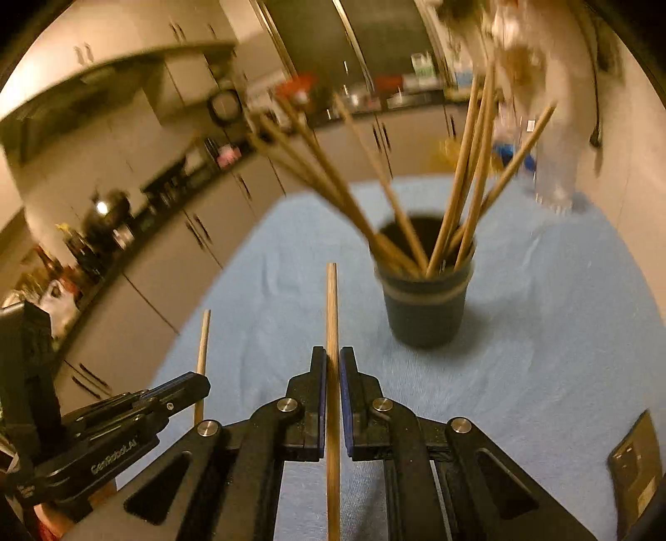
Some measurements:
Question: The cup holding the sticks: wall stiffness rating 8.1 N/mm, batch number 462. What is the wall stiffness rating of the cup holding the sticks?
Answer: The cup's wall stiffness rating is 8.1 N/mm.

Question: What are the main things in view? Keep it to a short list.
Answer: Robot grippers, wooden sticks, a dark cup, a table, kitchen cabinets

Question: Is the gap between the camera and the black utensil holder located at column 425, row 308 smaller than 9.7 cm? Format: JSON
Answer: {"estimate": false}

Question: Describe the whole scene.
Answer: A black gripper holds a thin wooden stick upright over a table with a light blue covering. A dark cup filled with more wooden sticks stands on the table, and another black gripper is at the left. Behind them are pale kitchen cabinets and a dark counter crowded with items.

Question: Pixel column 254, row 249 vs pixel column 456, row 428, which is nearer the lens? Format: JSON
Answer: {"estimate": "pixel column 456, row 428"}

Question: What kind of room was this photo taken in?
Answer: It was taken in a kitchen, with cabinets and a cluttered counter in the background.

Question: Looking at this photo, would you say pixel column 278, row 367 is nearer to the camera than pixel column 476, row 188? Format: JSON
Answer: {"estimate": false}

